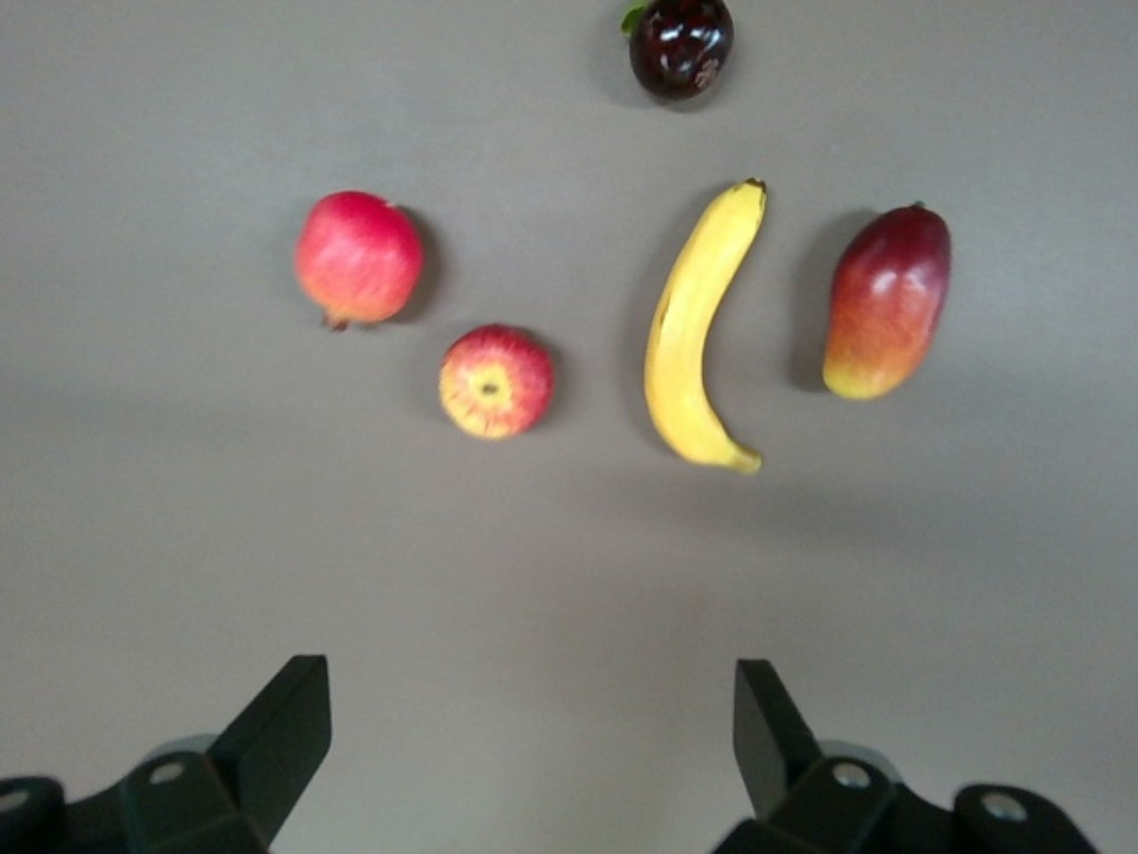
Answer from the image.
<question>Along the viewing direction, how far away is the banana (millimetres)?</question>
<answer>Roughly 452mm.</answer>
<question>need width of the apple at pixel (x=495, y=378)
In millimetres, please.</question>
<answer>Roughly 71mm.</answer>
<question>how far away is the apple at pixel (x=495, y=378) from the banana at pixel (x=685, y=418)
In millimetres, please.</question>
<answer>Roughly 127mm.</answer>
